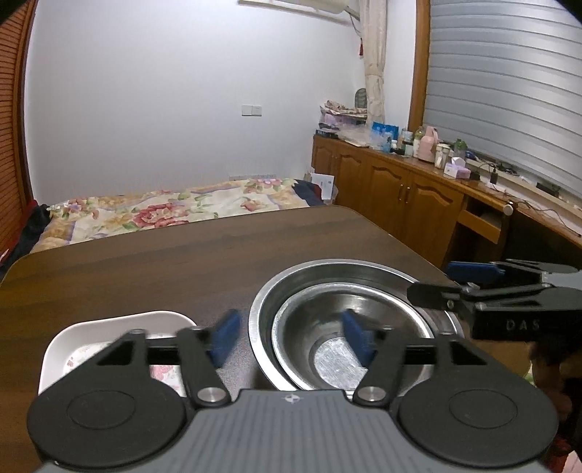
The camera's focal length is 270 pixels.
camera-nearest of pixel <445, 178> and pixel <393, 213> = Pixel <445, 178>
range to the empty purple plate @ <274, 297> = Empty purple plate not found
pixel of the smaller steel bowl = <331, 359>
viewer distance to the larger bowl @ <287, 287> = 22cm
